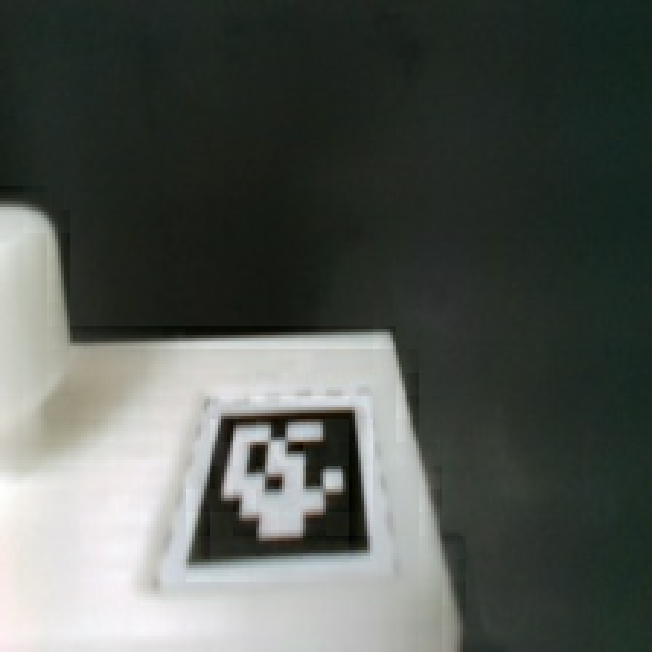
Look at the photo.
Distance of the surface at x=301, y=109 from the lens?
(a) 8.8 centimeters (b) 12.3 centimeters (c) 17.3 centimeters
b
I want to know how far the surface at x=429, y=391 is from the camera.
(a) 24.0 centimeters (b) 8.3 centimeters (c) 14.1 centimeters (d) 40.7 centimeters
c
What's the depth of the surface at x=470, y=275 in this frame?
(a) 7.7 centimeters (b) 13.4 centimeters
b
Looking at this photo, what's the depth of the surface at x=470, y=429?
(a) 14.4 centimeters (b) 8.5 centimeters
a
i need the depth for the surface at x=365, y=295
(a) 13.4 centimeters (b) 19.2 centimeters
a
distance from camera to the surface at x=394, y=309?
(a) 13.5 centimeters (b) 9.1 centimeters
a
Please tell me the depth of the surface at x=318, y=243 as seen from the camera.
(a) 13.1 centimeters (b) 34.0 centimeters (c) 21.1 centimeters
a
